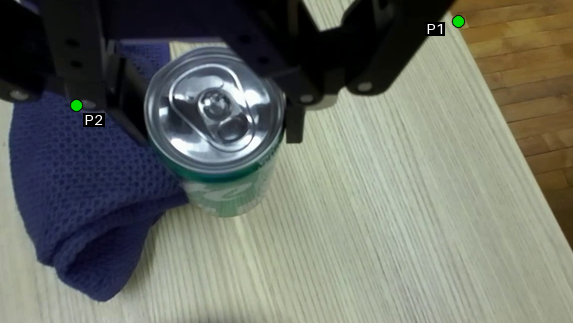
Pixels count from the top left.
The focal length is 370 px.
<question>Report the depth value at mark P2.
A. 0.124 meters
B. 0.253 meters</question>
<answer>A</answer>
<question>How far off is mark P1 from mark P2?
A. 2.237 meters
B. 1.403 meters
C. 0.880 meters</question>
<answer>B</answer>
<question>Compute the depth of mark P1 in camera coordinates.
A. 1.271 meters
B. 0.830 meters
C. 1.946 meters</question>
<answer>A</answer>
